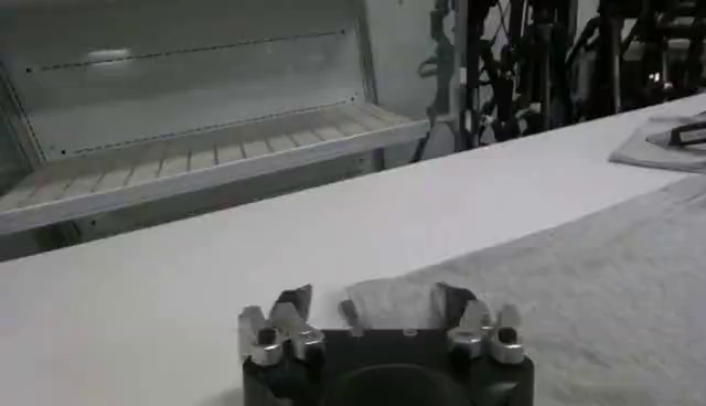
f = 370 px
is point (196,183) more distant from the lens than point (307,22)
=> No
Point (97,147): how much farther than point (310,200)?
=> 577 mm
Is point (549,44) out past 830 mm from the camera?
=> Yes
Find the distance between point (214,115) and the camera.
=> 1031 mm
Estimate the distance from the camera to point (678,146).
=> 397 mm
